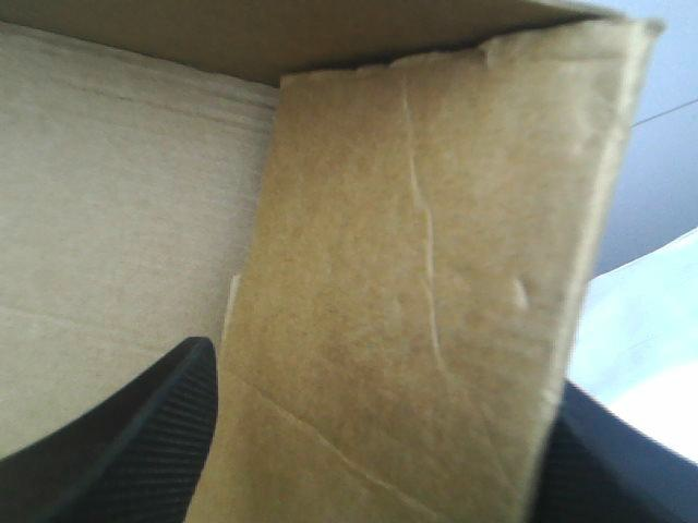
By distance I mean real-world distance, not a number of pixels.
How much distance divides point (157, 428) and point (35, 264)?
13.0cm

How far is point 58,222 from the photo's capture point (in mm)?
190

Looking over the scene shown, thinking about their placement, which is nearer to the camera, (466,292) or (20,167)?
(466,292)

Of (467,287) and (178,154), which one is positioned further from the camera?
(178,154)

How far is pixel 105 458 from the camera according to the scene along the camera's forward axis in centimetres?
7.3

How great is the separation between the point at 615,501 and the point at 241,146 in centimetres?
16.0

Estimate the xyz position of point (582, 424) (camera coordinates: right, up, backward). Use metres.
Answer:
(0.037, -0.030, -0.085)

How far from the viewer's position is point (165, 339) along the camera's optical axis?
193 millimetres

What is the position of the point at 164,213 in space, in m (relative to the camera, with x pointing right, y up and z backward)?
(-0.066, 0.008, -0.193)

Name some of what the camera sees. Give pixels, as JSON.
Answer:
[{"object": "box", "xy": [436, 274]}]

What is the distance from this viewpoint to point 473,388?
98 mm

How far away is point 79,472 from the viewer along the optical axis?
6.9 centimetres

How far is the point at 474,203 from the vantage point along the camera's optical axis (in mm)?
105

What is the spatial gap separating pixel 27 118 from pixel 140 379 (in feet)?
0.45

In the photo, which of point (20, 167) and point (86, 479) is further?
point (20, 167)

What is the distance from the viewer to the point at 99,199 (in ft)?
0.63

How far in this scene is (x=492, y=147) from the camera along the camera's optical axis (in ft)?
0.34

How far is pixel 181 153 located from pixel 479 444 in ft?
0.47
